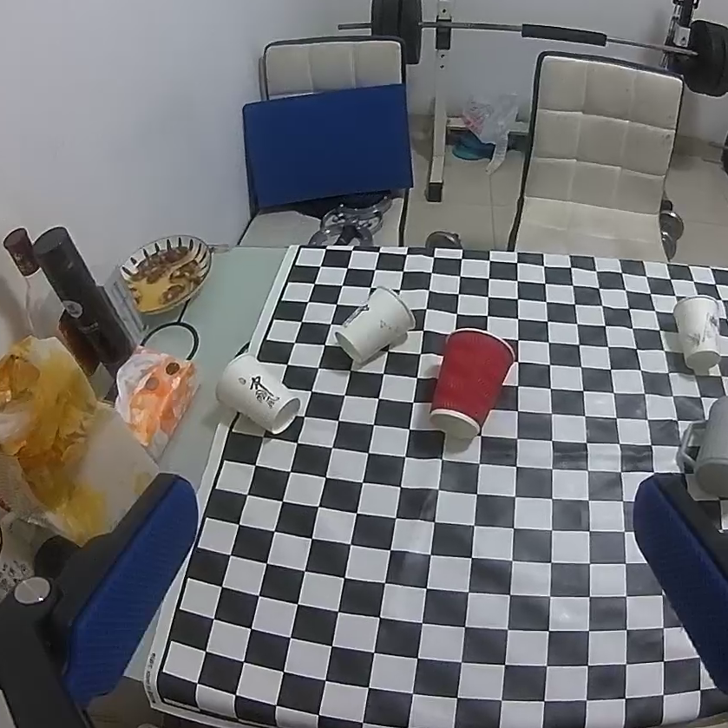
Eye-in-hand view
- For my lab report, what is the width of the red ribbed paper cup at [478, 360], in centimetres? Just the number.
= 7
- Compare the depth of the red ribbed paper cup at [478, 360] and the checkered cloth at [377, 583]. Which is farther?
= red ribbed paper cup
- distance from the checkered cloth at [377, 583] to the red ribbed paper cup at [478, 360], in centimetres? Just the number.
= 28
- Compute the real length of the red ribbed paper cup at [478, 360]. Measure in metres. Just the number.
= 0.13
